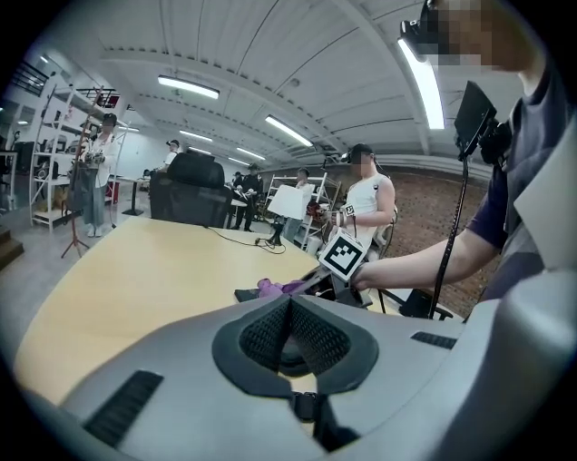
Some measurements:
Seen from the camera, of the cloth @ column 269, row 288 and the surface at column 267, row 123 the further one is the surface at column 267, row 123.
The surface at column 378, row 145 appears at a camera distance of 8.1 ft.
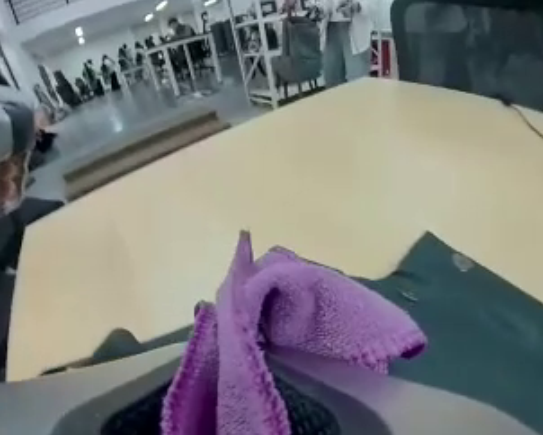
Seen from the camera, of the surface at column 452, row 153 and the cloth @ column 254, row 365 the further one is the surface at column 452, row 153.
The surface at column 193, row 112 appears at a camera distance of 9.8 ft.
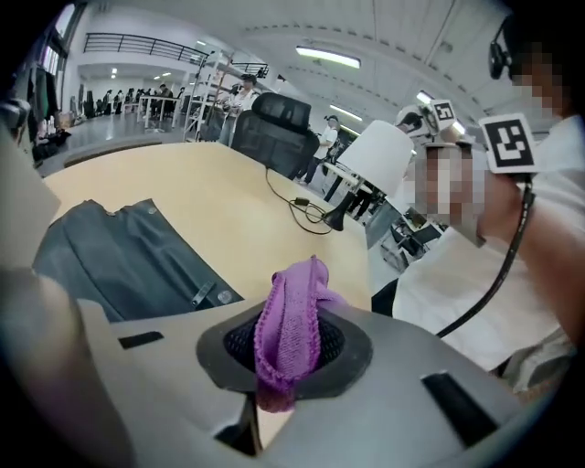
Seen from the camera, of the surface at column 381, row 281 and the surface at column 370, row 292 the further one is the surface at column 381, row 281.
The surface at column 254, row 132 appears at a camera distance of 2.3 ft.
